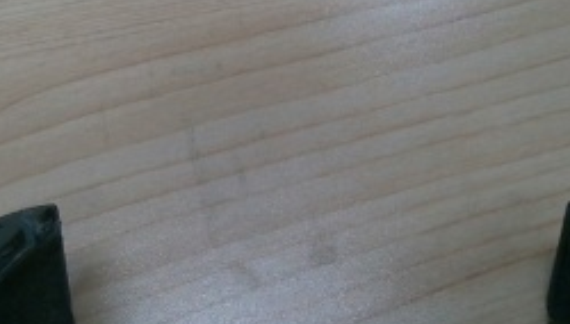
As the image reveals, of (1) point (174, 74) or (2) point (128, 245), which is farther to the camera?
(1) point (174, 74)

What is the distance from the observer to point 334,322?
10.8 centimetres

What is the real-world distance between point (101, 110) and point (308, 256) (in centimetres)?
6.8

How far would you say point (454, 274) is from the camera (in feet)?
0.38

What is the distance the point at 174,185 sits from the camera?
123 millimetres

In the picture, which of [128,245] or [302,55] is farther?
[302,55]

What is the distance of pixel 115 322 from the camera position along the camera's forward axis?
10.6 centimetres

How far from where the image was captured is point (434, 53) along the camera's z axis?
148mm

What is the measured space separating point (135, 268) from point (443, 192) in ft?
0.25

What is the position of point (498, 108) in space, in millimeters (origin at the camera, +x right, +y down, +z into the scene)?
(58, -14, 139)

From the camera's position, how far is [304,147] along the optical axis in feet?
0.43

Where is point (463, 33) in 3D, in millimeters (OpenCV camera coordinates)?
(52, -38, 152)

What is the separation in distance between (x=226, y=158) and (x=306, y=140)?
0.071 feet

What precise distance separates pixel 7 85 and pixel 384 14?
0.11 metres

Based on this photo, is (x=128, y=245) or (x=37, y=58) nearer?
(x=128, y=245)

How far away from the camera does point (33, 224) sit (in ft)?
0.28

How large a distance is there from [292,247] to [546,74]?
0.293ft

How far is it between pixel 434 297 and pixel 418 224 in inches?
0.71

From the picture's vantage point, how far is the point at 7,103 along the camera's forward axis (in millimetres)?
132

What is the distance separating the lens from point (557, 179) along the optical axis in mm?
129

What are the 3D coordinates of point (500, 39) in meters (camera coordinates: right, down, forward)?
(0.063, -0.035, 0.151)
